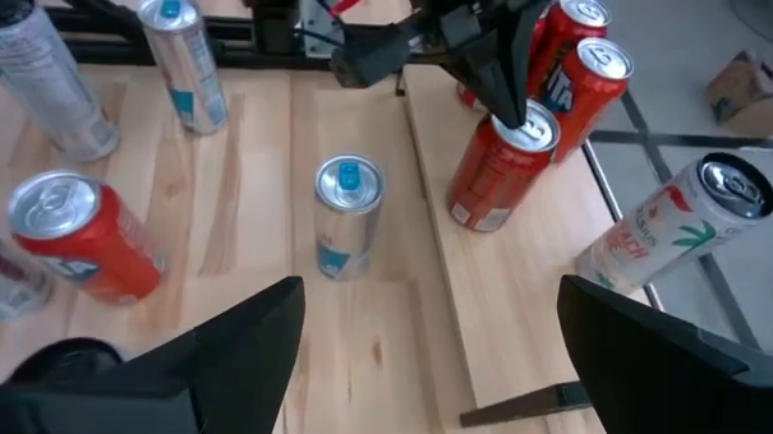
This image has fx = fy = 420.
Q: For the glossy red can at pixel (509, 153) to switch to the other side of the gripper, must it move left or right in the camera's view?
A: left
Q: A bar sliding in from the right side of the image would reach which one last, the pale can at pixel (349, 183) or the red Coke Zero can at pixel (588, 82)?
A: the pale can
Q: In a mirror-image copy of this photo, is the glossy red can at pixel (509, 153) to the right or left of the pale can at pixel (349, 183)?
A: left
